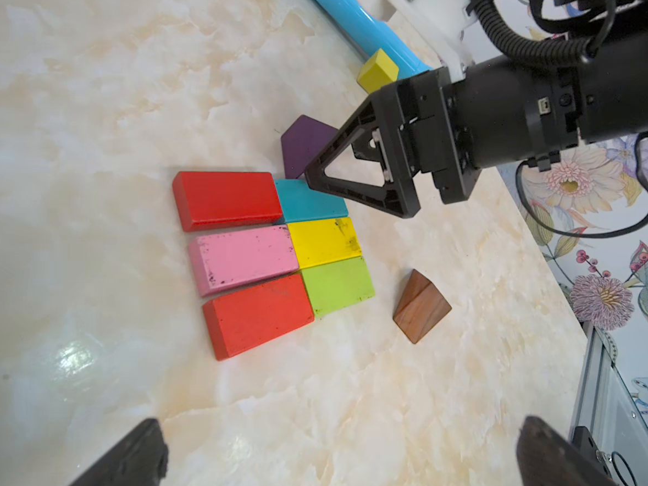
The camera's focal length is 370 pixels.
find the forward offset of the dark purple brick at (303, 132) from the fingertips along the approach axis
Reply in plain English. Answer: Close to 19.7cm.
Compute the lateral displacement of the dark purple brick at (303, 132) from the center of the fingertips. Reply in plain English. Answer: It's 2.8cm left.
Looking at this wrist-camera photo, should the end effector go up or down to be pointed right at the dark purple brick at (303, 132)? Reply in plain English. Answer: Head up to aim at the dark purple brick at (303, 132).
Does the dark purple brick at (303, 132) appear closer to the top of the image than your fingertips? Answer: Yes.
